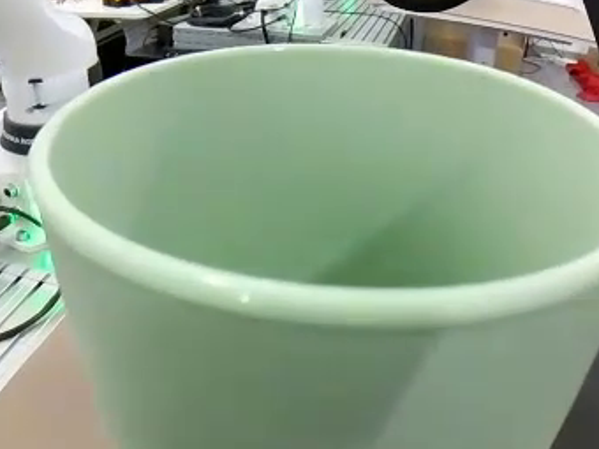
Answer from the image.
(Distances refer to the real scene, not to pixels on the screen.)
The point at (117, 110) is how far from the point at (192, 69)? 1.7 cm.
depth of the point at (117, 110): 10.1 cm.
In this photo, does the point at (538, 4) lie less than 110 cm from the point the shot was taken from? No.
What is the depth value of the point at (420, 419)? 6.1 cm.
